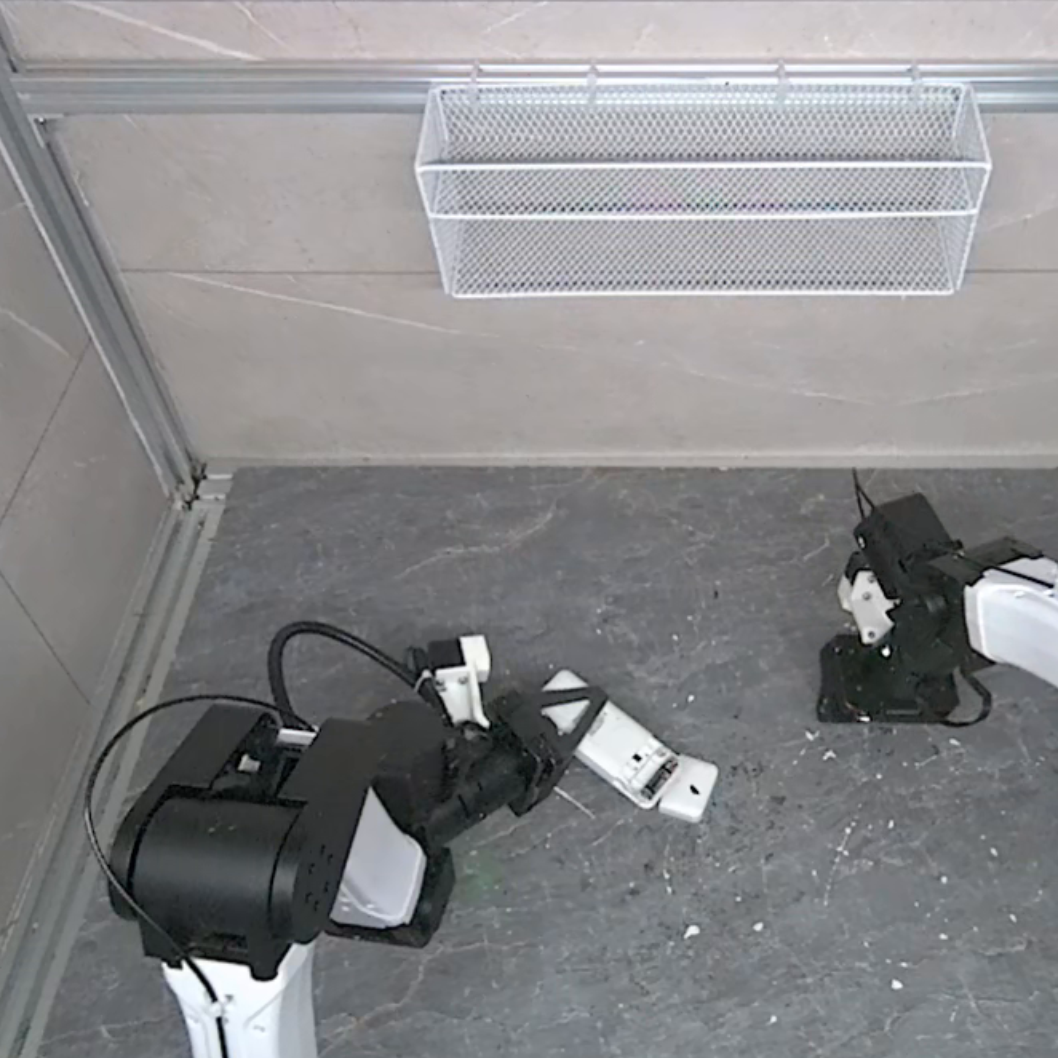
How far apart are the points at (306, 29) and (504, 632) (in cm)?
53.1
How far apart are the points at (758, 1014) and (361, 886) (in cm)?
33.4
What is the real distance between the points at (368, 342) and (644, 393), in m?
0.279
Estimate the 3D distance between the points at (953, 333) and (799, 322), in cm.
15.1
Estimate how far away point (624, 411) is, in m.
1.212
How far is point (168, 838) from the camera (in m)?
0.547
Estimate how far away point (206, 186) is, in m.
1.013
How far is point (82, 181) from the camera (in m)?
1.000
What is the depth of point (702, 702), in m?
1.048
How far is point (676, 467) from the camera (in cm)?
123.2
